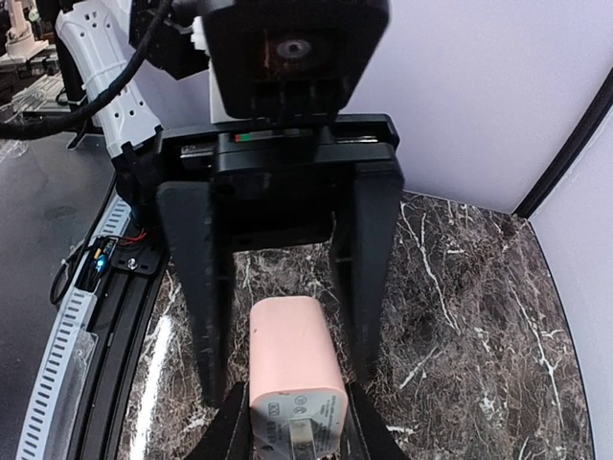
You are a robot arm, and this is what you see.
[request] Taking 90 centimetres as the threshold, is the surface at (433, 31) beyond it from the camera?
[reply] nope
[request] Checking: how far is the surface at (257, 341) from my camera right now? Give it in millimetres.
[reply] Looking through the camera, the surface at (257, 341) is about 94 millimetres away.
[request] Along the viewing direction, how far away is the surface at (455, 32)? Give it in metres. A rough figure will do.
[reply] The camera sees the surface at (455, 32) at a depth of 0.41 metres.
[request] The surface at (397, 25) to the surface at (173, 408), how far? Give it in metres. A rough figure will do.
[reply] Between the surface at (397, 25) and the surface at (173, 408), the distance is 0.59 metres.
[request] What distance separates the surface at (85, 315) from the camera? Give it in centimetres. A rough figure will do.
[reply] The range from the camera to the surface at (85, 315) is 35 centimetres.
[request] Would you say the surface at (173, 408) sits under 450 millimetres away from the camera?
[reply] yep
